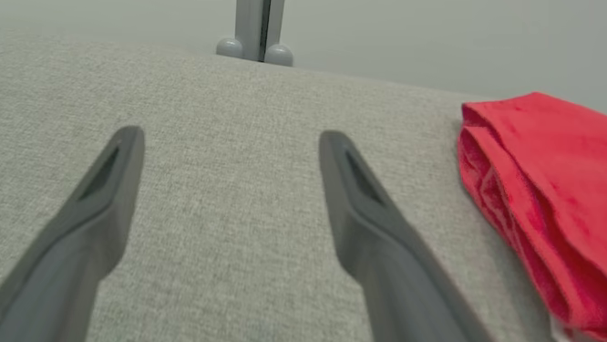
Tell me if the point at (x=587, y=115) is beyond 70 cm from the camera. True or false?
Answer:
False
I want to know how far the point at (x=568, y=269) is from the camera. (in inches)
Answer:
6.8
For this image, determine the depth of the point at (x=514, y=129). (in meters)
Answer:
0.251
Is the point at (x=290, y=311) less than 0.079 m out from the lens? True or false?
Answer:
False
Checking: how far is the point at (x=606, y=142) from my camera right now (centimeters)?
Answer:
24.3
